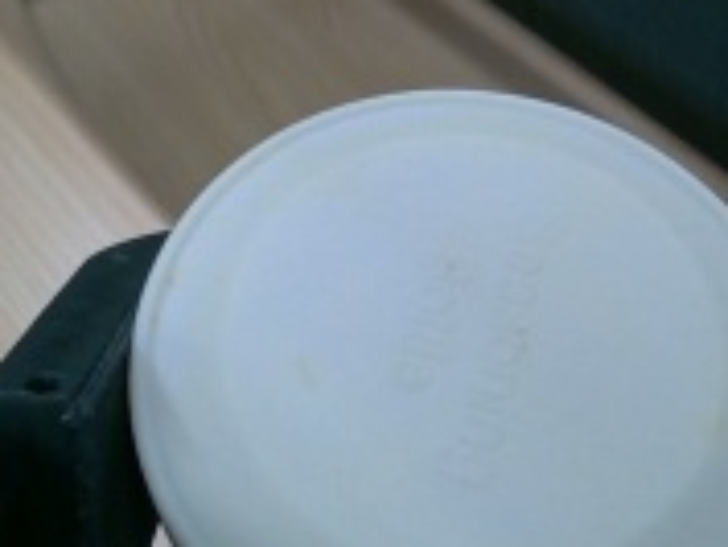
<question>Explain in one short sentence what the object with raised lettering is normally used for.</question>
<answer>It looks like a lid, which is normally used to cover a container.</answer>
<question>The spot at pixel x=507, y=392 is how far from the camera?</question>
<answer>8.3 cm</answer>
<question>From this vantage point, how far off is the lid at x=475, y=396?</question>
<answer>8.3 cm</answer>
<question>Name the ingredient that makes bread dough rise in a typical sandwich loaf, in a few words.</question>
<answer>Baker's yeast</answer>
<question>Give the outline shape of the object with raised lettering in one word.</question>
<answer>Round</answer>
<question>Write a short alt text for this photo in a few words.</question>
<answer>White embossed lid above a wooden surface</answer>
